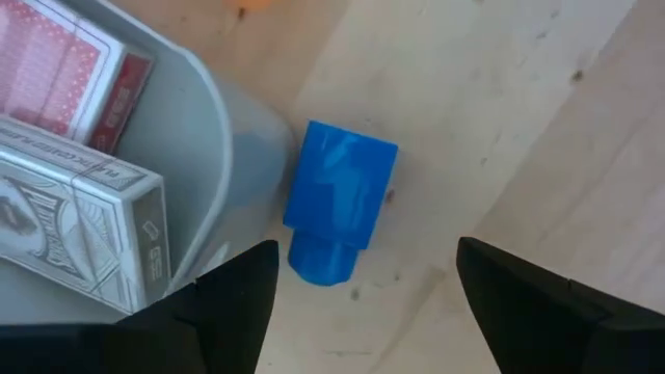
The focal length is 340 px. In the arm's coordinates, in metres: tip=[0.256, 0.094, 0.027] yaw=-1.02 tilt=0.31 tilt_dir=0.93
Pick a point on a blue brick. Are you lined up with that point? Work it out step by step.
Blue brick: at (341, 213)
Going straight down, the gripper lands at: (366, 245)
Error right in the image ≈ -0.008 m
Error up in the image ≈ 0.011 m
Image right, in the arm's axes = (cos(yaw), sin(yaw)) = (cos(-1.02), sin(-1.02)) = (0.523, -0.852)
Image up, in the arm's axes = (-sin(yaw), cos(yaw)) = (0.852, 0.523)
Move = error right × image right + error up × image up = -0.008 × (0.523, -0.852) + 0.011 × (0.852, 0.523) = (0.005, 0.013) m
Goal = tip + move = (0.256, 0.094) + (0.005, 0.013) = (0.261, 0.107) m
Distance to move = √(0.005² + 0.013²) = 0.014 m
Lined up (within 0.02 m)? 0.014 < 0.02, so yes
